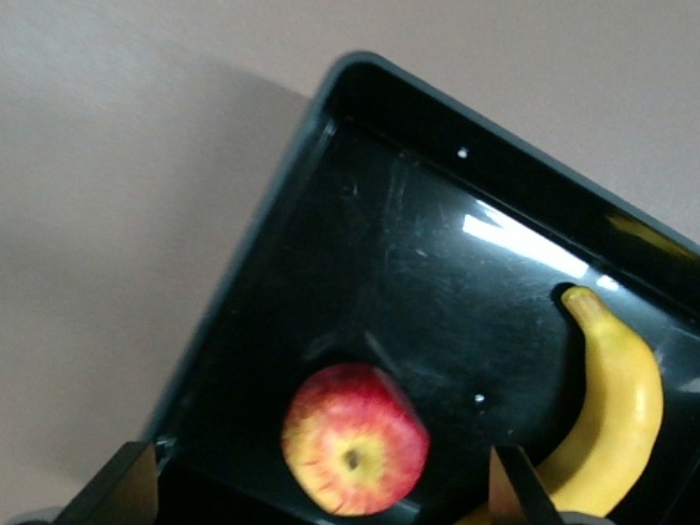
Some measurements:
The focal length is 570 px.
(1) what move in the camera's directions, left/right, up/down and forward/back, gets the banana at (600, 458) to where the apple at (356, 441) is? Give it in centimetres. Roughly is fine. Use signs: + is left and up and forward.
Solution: +13, +2, -4
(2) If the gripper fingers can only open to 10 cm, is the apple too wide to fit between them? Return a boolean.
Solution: False
